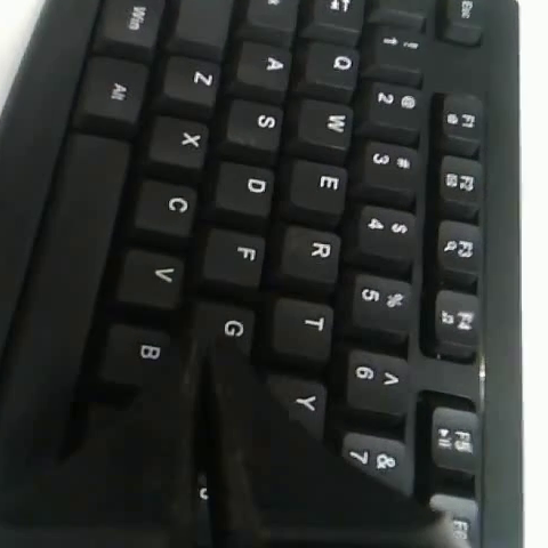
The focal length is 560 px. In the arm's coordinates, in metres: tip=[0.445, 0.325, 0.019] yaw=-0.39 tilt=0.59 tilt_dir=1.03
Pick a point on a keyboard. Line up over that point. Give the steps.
Keyboard: pixel (280, 179)
Going straight down, the gripper lands at: (199, 406)
Error right in the image ≈ 0.022 m
Error up in the image ≈ 0.058 m
Image right, in the arm's axes = (cos(yaw), sin(yaw)) = (cos(-0.39), sin(-0.39)) = (0.925, -0.380)
Image up, in the arm's axes = (-sin(yaw), cos(yaw)) = (0.380, 0.925)
Move = error right * image right + error up * image up = 0.022 * (0.925, -0.380) + 0.058 * (0.380, 0.925) = (0.042, 0.045) m
Target = tip + move = (0.445, 0.325) + (0.042, 0.045) = (0.487, 0.370) m
Distance to move = sqrt(0.042^2 + 0.045^2) = 0.062 m
Lined up to begin with (within 0.02 m)? 0.062 >= 0.02, so no
